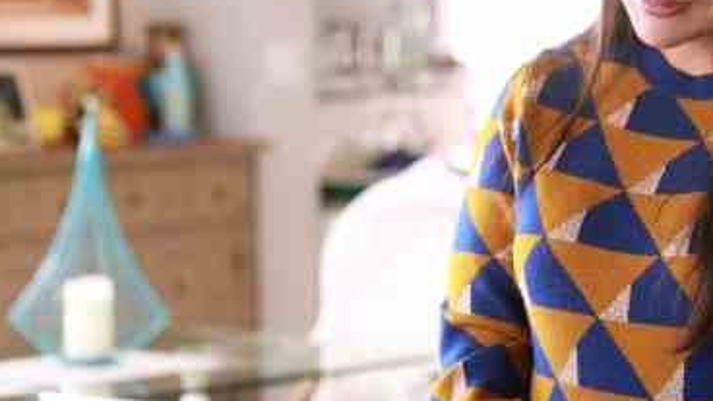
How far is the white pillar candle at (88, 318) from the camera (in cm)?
380.7
